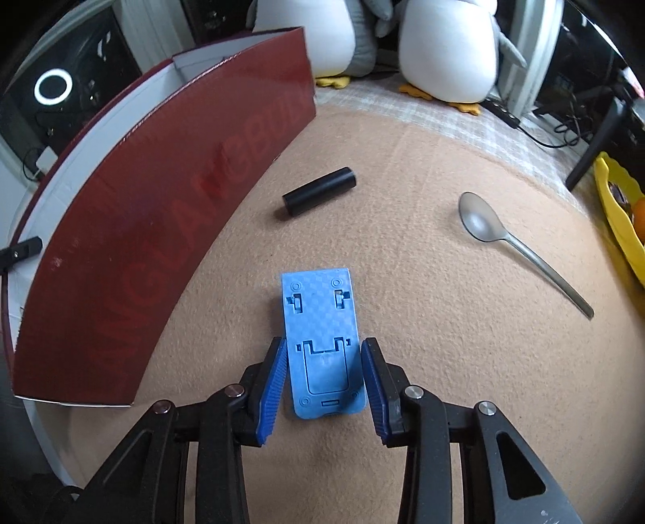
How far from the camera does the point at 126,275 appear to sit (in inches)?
4.12

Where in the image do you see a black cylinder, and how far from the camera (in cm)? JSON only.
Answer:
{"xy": [319, 192], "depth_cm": 16.3}

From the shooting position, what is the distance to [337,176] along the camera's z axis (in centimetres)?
16.4

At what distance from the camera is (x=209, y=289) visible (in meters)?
0.156

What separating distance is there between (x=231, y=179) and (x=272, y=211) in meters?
0.039

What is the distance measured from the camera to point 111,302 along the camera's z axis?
0.099 metres

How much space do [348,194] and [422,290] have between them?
0.087 m

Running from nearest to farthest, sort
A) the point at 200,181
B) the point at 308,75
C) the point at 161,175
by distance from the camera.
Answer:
1. the point at 161,175
2. the point at 200,181
3. the point at 308,75

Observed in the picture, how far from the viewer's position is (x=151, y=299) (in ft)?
0.421

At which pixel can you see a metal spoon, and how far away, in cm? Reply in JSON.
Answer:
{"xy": [520, 244], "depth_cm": 14.1}

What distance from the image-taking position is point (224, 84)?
10.5 centimetres

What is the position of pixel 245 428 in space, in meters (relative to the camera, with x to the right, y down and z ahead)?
(-0.023, 0.044, 0.062)

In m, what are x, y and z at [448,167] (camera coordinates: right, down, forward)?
(0.109, -0.099, 0.181)

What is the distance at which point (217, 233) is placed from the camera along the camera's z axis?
6.66 inches

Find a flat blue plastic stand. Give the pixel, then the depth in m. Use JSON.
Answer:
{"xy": [323, 343], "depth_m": 0.116}

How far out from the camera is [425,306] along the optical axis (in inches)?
5.51

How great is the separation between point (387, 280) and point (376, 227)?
38 millimetres

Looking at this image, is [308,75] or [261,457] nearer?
[261,457]

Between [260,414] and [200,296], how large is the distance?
0.371 ft

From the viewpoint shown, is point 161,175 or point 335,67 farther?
point 335,67
